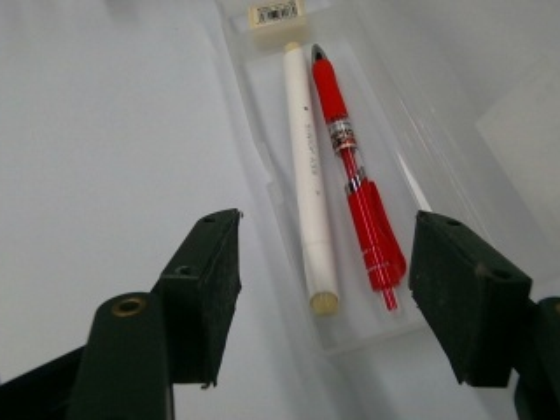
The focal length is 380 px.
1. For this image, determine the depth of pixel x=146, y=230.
18.7 centimetres
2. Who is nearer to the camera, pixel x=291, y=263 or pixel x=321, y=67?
pixel x=291, y=263
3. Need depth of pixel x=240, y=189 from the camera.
18.9 centimetres
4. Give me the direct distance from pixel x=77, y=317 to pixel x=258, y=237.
8.9 centimetres
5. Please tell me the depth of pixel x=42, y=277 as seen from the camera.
18.4 centimetres
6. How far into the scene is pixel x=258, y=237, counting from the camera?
17.7 centimetres
